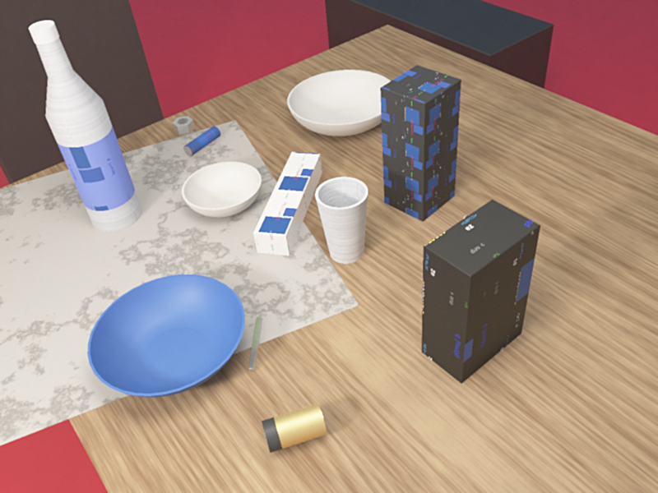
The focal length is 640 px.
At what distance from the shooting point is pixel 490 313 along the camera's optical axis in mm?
656

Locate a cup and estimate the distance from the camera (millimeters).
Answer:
(345, 219), 795 millimeters

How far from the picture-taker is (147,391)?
707 millimetres

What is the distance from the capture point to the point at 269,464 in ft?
2.122

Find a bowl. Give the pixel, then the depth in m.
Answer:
[222,189], 0.998 m

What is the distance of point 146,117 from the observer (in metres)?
2.126

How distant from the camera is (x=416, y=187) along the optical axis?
87.4 cm

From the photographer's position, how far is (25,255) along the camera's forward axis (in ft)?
3.038

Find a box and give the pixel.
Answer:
(476, 287)

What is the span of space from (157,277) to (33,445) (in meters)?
0.841

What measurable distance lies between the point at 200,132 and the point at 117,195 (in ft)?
0.883

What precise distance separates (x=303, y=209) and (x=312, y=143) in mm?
197

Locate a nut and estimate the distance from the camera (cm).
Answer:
[183, 125], 113.2 cm

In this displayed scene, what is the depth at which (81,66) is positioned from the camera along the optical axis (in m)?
1.912

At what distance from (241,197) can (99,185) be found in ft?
0.678

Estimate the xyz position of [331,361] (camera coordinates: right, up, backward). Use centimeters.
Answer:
(0.2, -13.4, -73.6)

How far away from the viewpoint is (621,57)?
2558 millimetres

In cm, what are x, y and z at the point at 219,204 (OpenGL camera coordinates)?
(-16.7, 6.5, -97.1)

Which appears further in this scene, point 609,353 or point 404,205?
point 404,205

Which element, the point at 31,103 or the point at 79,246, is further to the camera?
the point at 31,103

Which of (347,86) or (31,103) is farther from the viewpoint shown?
(31,103)
